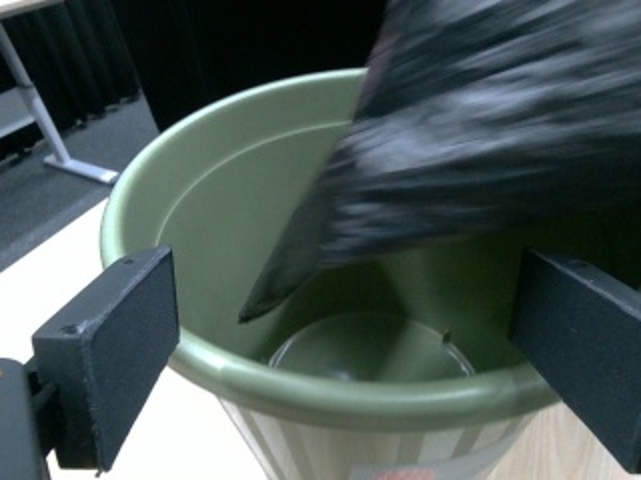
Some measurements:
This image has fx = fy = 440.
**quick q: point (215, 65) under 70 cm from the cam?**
No

